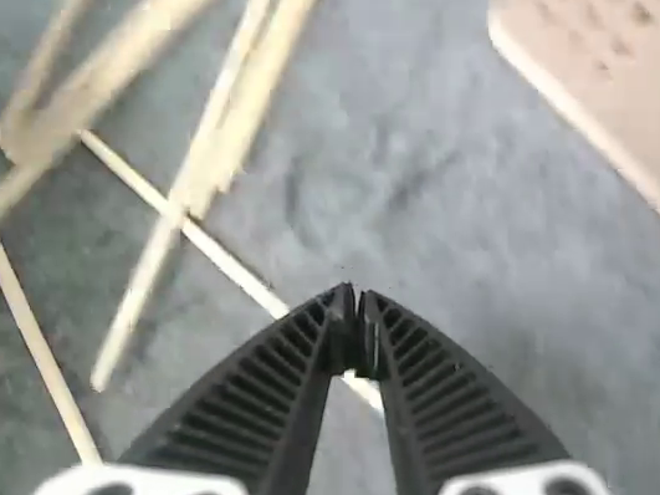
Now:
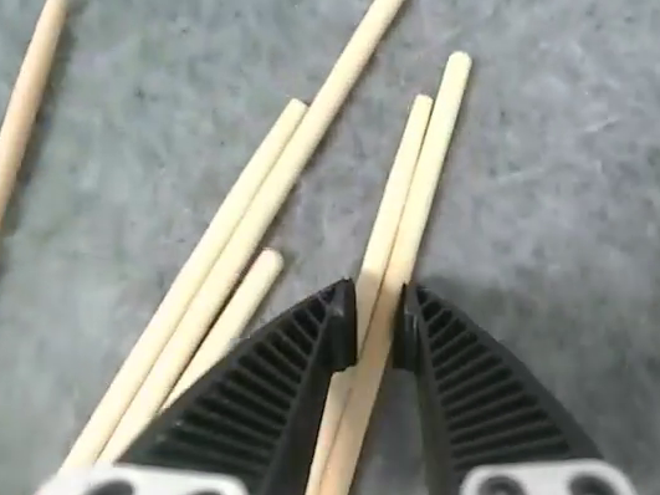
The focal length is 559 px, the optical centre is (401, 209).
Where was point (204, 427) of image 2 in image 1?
on the gripper
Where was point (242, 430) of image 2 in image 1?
on the gripper
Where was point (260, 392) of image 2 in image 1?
on the gripper
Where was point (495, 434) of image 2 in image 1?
on the gripper
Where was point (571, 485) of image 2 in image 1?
on the gripper
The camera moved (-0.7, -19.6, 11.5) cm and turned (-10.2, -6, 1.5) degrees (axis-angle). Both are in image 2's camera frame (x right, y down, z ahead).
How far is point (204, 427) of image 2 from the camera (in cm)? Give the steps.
In image 1: it moves with the camera, so can't triangulate
Depth ~ 8.6 cm
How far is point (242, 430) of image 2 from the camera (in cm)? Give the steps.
In image 1: it moves with the camera, so can't triangulate
Depth ~ 8.5 cm
